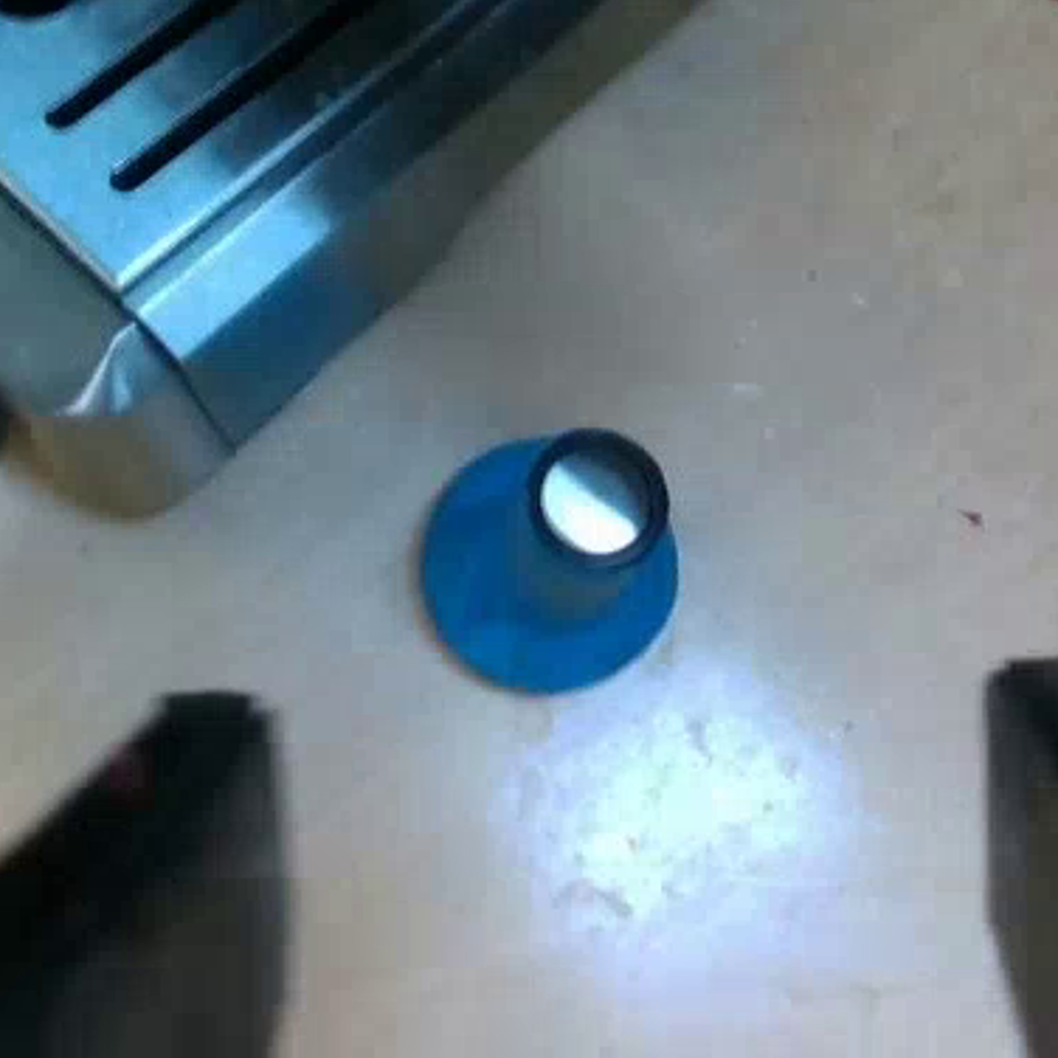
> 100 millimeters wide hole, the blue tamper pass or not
yes
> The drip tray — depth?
About 303 millimeters.
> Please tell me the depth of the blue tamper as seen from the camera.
Depth: 277 millimeters.
